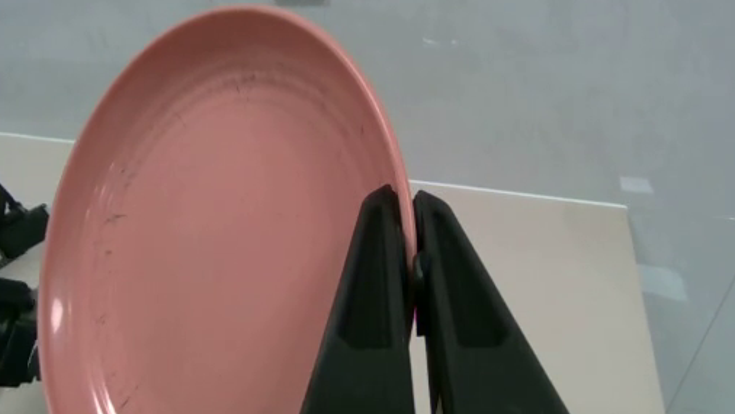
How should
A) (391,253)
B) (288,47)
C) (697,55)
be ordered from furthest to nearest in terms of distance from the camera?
(697,55)
(288,47)
(391,253)

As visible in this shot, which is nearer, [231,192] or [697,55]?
[231,192]

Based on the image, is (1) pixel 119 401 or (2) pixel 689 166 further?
(2) pixel 689 166

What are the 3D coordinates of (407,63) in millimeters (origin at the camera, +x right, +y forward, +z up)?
(53, 648, 196)

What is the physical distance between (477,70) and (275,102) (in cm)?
51.2

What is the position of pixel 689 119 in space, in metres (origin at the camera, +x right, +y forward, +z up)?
(0.387, 0.563, 0.105)

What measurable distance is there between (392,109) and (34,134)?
72.3cm

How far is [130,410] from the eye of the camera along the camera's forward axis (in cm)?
16.8

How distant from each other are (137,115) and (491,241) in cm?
46.2

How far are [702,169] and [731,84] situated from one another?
113mm

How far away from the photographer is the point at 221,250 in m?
0.170

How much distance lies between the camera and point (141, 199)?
18.6cm

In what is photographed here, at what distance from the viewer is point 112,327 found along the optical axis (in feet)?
0.595

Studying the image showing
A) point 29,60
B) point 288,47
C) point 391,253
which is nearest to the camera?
point 391,253

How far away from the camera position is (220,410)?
0.156 metres

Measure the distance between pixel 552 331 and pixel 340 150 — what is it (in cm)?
38.0

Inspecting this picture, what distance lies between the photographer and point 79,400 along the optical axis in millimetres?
169

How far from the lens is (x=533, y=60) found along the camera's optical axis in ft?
1.932

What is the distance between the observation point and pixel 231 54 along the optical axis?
6.54 inches

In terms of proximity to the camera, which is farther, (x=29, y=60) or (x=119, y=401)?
(x=29, y=60)

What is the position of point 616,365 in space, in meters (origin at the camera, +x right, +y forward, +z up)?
(0.220, 0.411, -0.140)

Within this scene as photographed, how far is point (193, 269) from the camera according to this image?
6.86 inches

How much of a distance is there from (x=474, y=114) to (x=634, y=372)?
384mm
